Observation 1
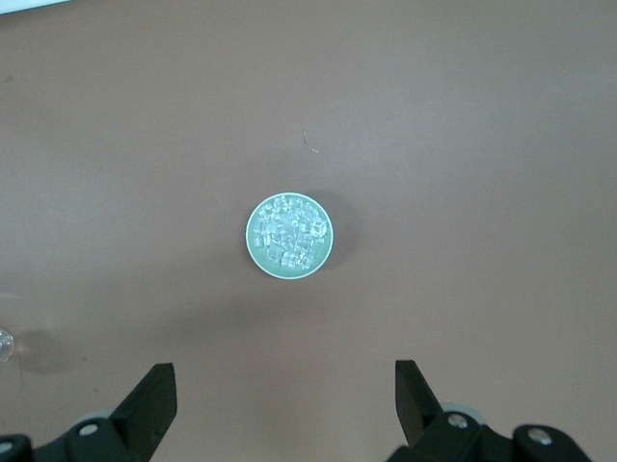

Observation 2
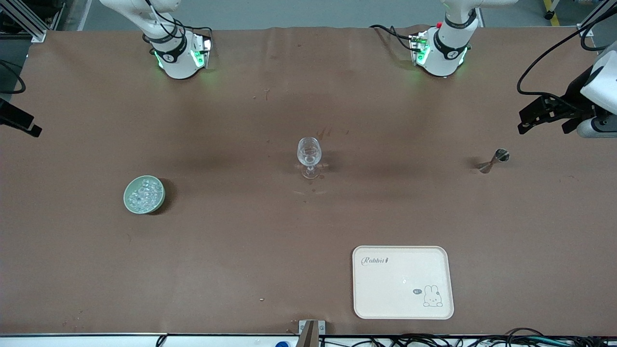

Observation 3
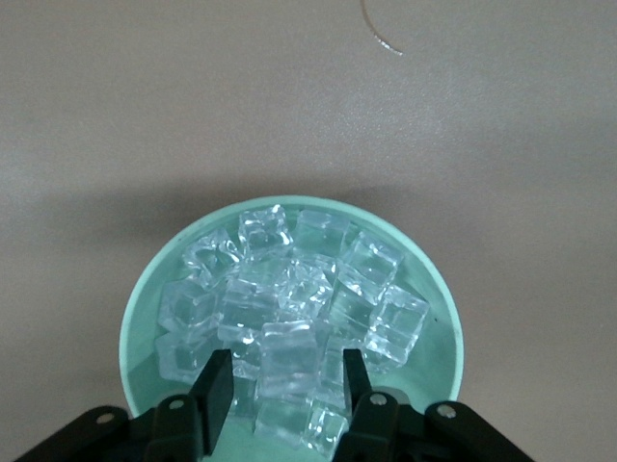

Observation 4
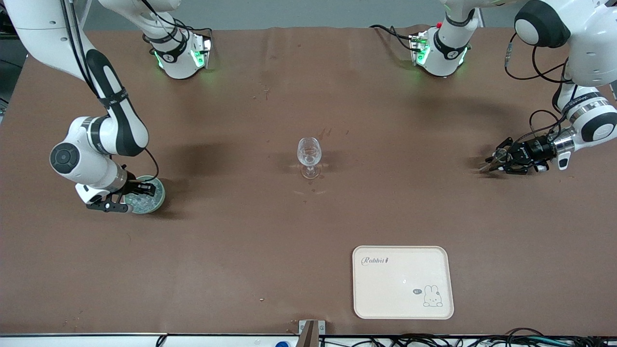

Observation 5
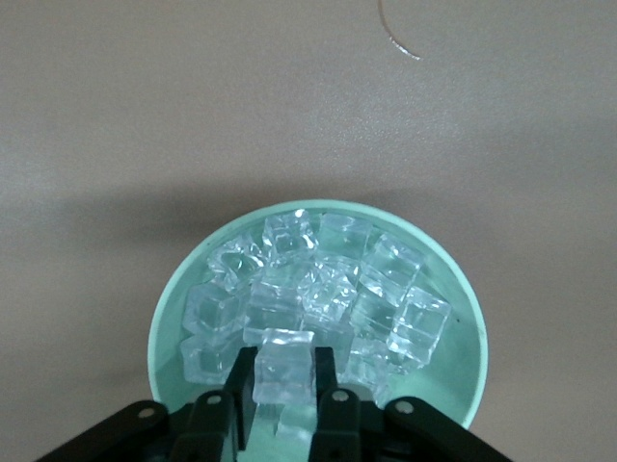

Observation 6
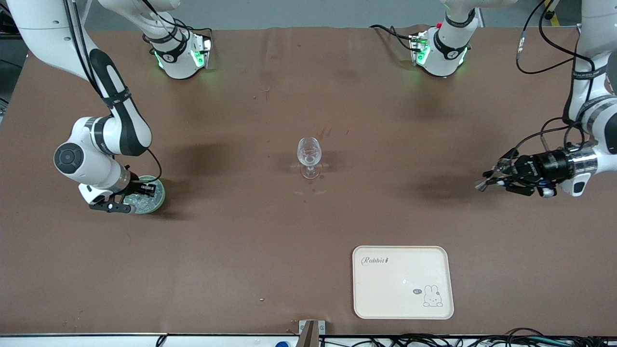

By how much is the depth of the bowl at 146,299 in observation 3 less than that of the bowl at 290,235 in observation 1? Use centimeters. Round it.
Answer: 45 centimetres
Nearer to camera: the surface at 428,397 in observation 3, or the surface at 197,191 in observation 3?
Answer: the surface at 428,397 in observation 3
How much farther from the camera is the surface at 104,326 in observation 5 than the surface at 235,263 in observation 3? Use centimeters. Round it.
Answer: 5 centimetres
